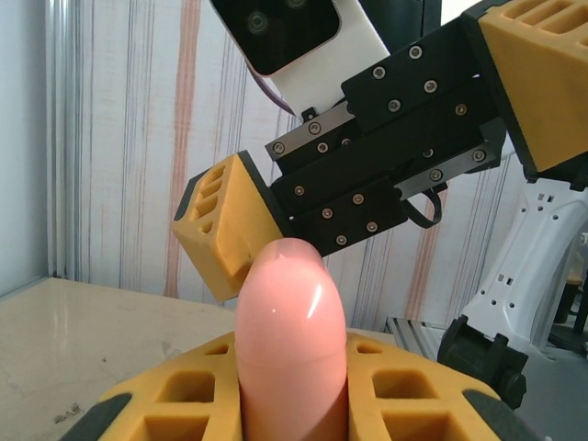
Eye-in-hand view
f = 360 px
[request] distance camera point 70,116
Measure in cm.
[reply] roughly 73.6cm
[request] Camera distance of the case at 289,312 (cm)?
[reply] roughly 6.1cm
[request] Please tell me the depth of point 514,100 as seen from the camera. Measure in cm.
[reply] roughly 12.2cm
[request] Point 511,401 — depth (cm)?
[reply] roughly 38.3cm
